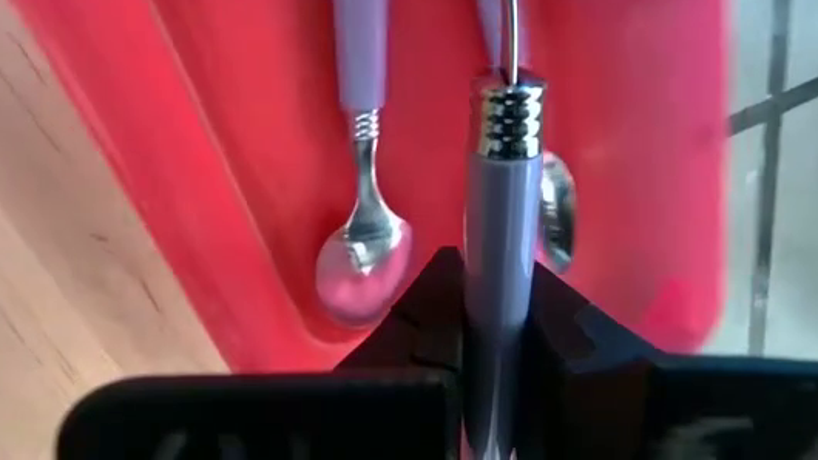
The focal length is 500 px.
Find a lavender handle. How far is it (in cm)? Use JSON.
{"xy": [363, 87], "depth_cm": 14.5}
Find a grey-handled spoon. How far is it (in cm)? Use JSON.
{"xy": [363, 258], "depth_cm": 16.4}
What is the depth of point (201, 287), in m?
0.154
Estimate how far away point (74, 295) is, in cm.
14.1
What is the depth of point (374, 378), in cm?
3.6
